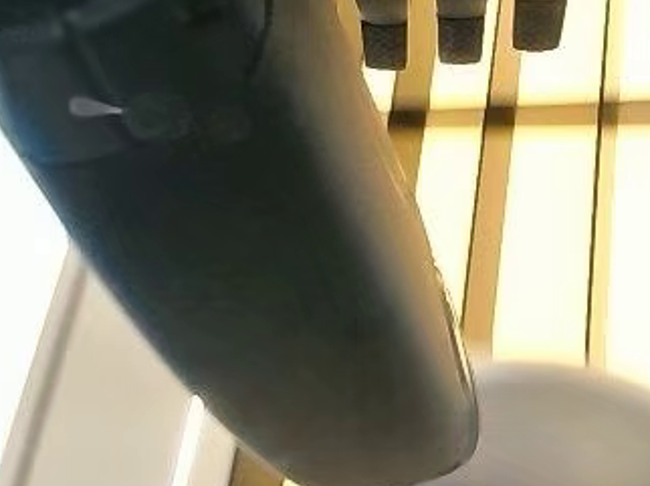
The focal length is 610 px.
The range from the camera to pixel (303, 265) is 69 mm.
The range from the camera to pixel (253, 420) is 86 mm.
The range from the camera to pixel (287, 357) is 78 mm.
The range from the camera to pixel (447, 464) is 106 mm.
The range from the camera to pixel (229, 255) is 66 mm.
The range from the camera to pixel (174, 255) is 65 mm.
